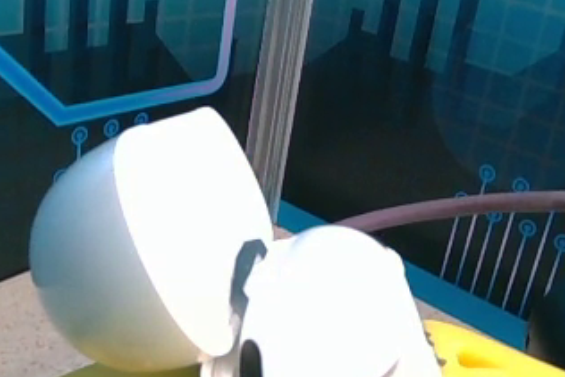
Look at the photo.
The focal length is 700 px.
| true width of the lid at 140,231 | 0.8 in |
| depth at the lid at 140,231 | 2.1 in |
